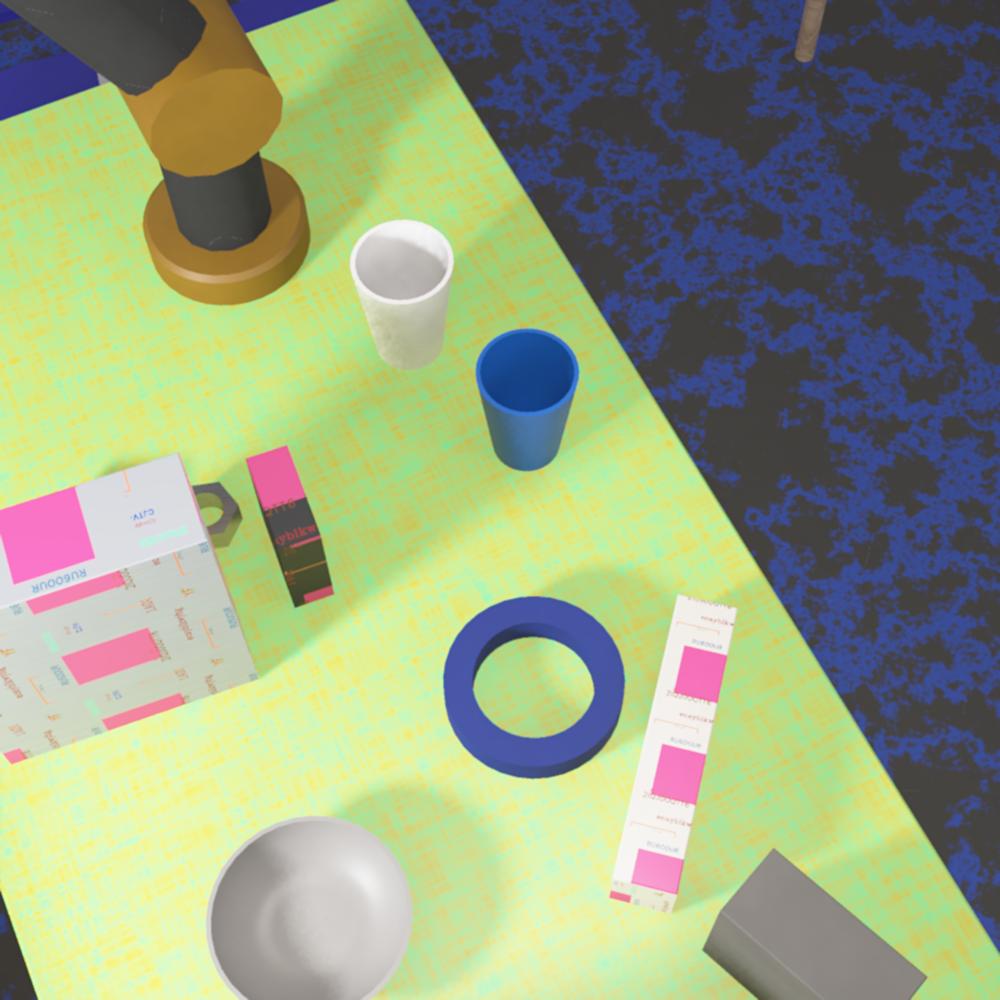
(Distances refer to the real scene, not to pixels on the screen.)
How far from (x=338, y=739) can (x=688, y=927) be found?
24.1cm

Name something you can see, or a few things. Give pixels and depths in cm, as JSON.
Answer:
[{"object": "box", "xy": [673, 755], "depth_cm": 95.8}]

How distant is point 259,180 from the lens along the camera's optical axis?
43.89 inches

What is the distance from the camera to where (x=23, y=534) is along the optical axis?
0.86m

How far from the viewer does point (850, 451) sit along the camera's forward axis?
6.922 ft

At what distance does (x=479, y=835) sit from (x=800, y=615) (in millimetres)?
1090

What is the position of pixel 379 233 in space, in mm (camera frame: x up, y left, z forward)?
(177, 80, 1081)

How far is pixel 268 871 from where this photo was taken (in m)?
0.96

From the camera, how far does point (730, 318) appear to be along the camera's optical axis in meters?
2.21

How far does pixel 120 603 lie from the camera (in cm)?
88.0

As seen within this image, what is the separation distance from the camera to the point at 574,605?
102.7 cm

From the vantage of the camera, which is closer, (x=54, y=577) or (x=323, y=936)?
(x=54, y=577)

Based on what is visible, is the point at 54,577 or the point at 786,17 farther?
the point at 786,17

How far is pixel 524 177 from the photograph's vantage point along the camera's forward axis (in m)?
2.32

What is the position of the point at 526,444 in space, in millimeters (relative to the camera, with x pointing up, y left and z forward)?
(36, -17, 1057)

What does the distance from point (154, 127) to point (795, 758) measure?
55.0 cm

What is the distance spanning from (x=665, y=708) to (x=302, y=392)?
1.138ft
